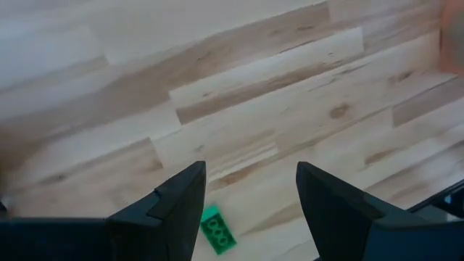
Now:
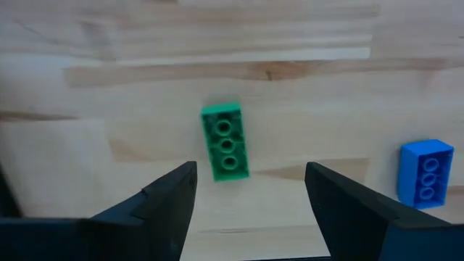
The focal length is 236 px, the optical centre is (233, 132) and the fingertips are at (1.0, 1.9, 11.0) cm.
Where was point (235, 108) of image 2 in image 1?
[216, 211]
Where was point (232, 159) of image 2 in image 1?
[223, 238]
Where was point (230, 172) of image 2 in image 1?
[224, 246]
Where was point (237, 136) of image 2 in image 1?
[221, 224]
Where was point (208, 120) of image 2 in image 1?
[202, 223]
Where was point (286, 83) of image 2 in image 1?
[239, 182]
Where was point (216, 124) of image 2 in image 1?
[208, 223]
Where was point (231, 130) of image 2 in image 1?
[217, 223]
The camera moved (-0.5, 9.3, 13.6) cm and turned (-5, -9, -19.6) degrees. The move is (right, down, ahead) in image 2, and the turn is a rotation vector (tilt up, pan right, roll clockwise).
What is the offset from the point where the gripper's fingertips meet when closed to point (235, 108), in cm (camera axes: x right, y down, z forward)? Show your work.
Match in image 1: (216, 211)
Lens distortion: small
Without the rotation = (216, 211) rotated by (5, 9, 19.6) degrees = (231, 185)
Parallax in y = 185 - 108 = 77 px
Pixels from centre = 185 - 132 = 53 px
Depth = (focal length · move down - pixels from centre · move ahead) / parallax = (236 · 9.3 - 53 · 13.6) / 77 = (2194.8 - 720.8) / 77 = 1474 / 77 = 19.1 cm
Right of the camera = (x - centre x) · depth / focal length = (235 - 233) · 19.1 / 236 = 0.2 cm
Down from the camera = (y - centre y) · depth / focal length = (108 - 132) · 19.1 / 236 = -1.9 cm
From the fingertips = (right, down, depth) - fingertips = (0.2, -1.9, 19.1) - (1.0, 1.9, 11.0) = (-0.8, -3.8, 8.1) cm
Is that point where the fingertips would close? no
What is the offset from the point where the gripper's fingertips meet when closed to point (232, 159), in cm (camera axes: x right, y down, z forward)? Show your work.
Match in image 1: (223, 238)
Lens distortion: small
Without the rotation = (223, 238) rotated by (5, 9, 19.6) degrees = (229, 211)
Parallax in y = 211 - 159 = 52 px
Pixels from centre = 211 - 132 = 79 px
Depth = (focal length · move down - pixels from centre · move ahead) / parallax = (236 · 9.3 - 79 · 13.6) / 52 = (2194.8 - 1074.4) / 52 = 1120.4 / 52 = 21.5 cm
Right of the camera = (x - centre x) · depth / focal length = (232 - 233) · 21.5 / 236 = -0.1 cm
Down from the camera = (y - centre y) · depth / focal length = (159 - 132) · 21.5 / 236 = 2.5 cm
From the fingertips = (right, down, depth) - fingertips = (-0.1, 2.5, 21.5) - (1.0, 1.9, 11.0) = (-1.1, 0.6, 10.5) cm
Is that point where the fingertips would close? no
